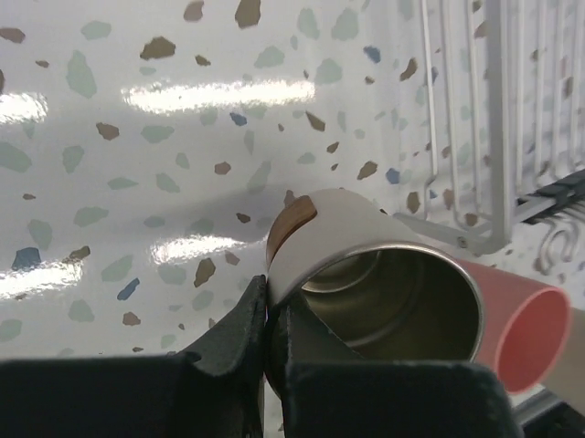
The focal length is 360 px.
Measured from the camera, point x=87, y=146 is 19 centimeters away.
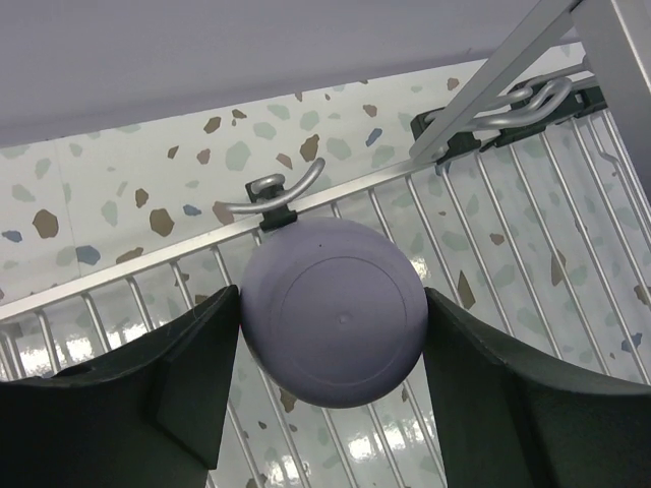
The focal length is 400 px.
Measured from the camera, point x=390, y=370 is 12 centimeters away.
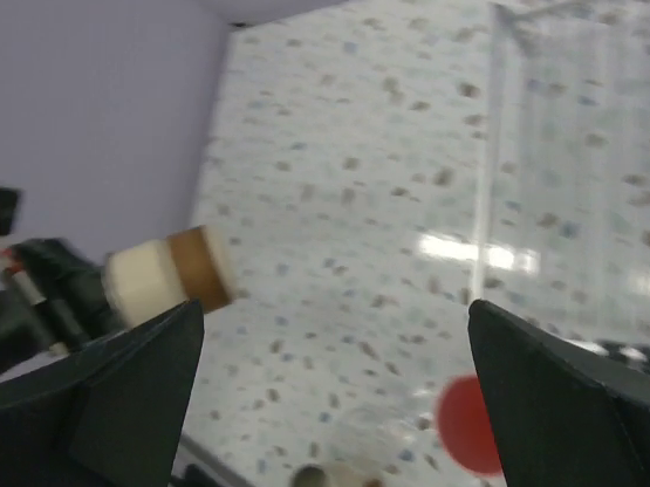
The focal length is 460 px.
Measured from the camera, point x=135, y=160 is 79 centimeters away.
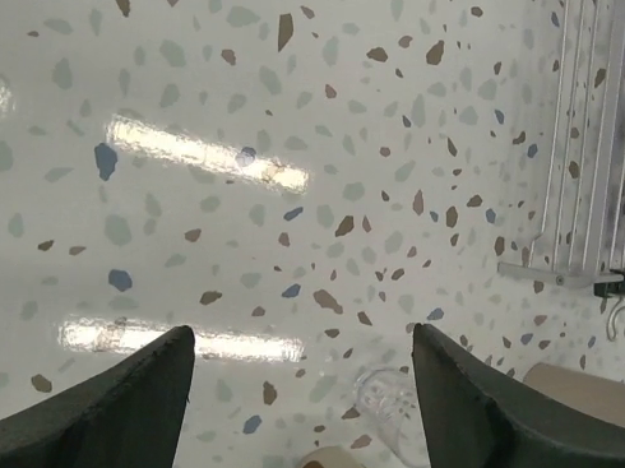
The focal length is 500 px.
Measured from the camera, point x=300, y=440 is 39 centimeters away.
